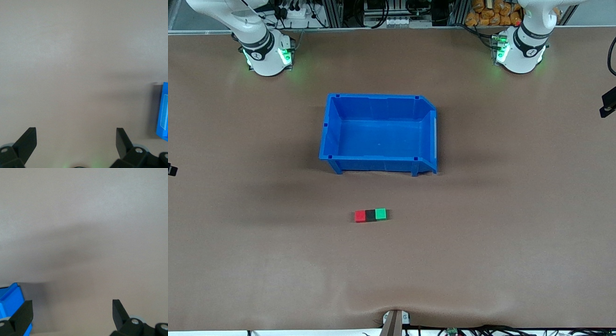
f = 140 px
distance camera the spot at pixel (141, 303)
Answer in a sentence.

The spot at pixel (141, 303) lies at roughly 0.584 meters from the camera.

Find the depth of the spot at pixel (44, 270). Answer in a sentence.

Looking through the camera, the spot at pixel (44, 270) is about 0.567 meters away.

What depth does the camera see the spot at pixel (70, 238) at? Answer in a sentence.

In this image, the depth of the spot at pixel (70, 238) is roughly 0.527 meters.

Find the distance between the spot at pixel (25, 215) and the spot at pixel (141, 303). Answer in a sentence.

Taking depth into account, the spot at pixel (25, 215) and the spot at pixel (141, 303) are 0.599 meters apart.

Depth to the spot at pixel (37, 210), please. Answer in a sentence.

The distance from the camera to the spot at pixel (37, 210) is 0.505 meters.

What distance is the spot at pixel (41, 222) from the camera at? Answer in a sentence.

The estimated depth of the spot at pixel (41, 222) from the camera is 0.515 meters.

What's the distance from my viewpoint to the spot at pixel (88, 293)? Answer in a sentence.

Looking through the camera, the spot at pixel (88, 293) is about 0.584 meters away.

